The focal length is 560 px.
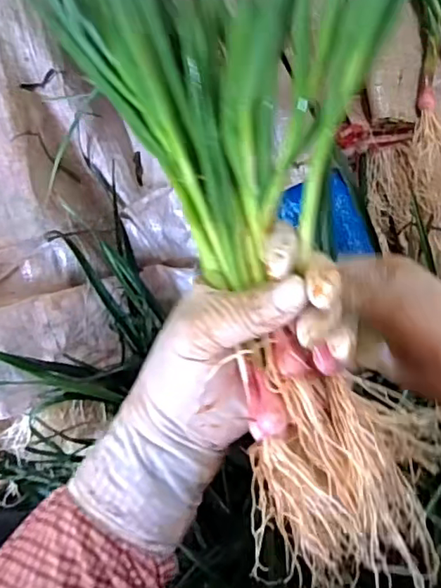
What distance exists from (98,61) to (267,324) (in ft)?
0.760

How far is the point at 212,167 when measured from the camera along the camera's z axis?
0.955 feet

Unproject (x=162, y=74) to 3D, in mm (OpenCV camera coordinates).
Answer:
(-34, -130, 322)

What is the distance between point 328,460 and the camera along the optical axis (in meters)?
0.266

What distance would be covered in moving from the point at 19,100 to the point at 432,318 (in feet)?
1.351

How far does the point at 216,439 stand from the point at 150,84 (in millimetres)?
201

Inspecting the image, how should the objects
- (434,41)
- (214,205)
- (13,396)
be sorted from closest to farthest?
(214,205) < (434,41) < (13,396)

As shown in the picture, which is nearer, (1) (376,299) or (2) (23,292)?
(1) (376,299)

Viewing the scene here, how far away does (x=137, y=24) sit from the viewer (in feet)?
1.116

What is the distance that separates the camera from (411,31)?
17.41 inches

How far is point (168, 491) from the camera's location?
0.306 meters

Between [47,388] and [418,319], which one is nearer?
[418,319]

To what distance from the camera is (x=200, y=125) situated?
0.297 metres

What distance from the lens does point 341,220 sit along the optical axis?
1.328 ft

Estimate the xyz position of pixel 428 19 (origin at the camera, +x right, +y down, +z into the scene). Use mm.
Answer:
(177, -234, 436)

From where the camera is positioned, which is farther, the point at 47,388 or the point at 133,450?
the point at 47,388

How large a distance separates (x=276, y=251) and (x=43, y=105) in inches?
14.48

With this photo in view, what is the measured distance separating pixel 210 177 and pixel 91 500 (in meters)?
0.172

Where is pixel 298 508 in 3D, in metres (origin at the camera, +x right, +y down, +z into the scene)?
(0.036, 0.095, 0.267)

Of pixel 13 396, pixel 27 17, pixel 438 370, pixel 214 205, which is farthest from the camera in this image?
pixel 27 17

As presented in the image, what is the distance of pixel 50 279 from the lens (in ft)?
1.627

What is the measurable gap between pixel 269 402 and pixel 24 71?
16.59 inches

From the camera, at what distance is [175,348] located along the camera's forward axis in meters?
0.280
